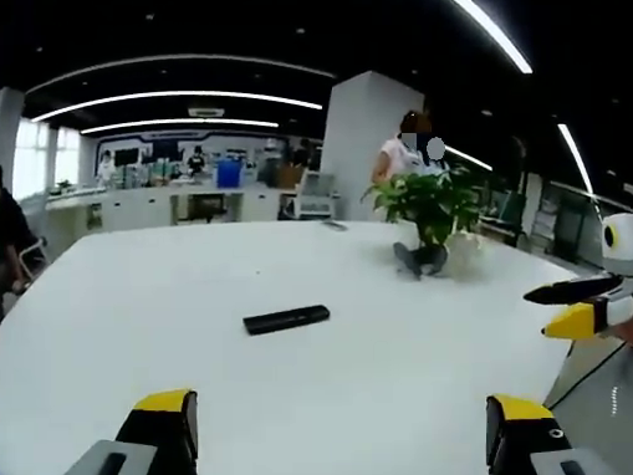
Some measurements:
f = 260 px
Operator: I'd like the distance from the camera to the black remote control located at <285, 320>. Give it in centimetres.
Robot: From the lens, the black remote control located at <285, 320> is about 41.0 cm away.
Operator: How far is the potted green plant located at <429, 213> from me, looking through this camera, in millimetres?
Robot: The potted green plant located at <429, 213> sits 712 mm from the camera.
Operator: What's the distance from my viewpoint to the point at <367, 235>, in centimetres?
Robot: In this image, the depth of the point at <367, 235> is roughly 108.6 cm.
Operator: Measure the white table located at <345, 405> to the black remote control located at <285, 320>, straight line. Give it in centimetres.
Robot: The straight-line distance between the white table located at <345, 405> and the black remote control located at <285, 320> is 18.4 cm.
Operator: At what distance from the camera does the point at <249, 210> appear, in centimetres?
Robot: The estimated depth of the point at <249, 210> from the camera is 259.0 cm.
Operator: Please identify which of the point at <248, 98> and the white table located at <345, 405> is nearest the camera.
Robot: The point at <248, 98> and the white table located at <345, 405> differ in depth, and the closer of them is the white table located at <345, 405>.
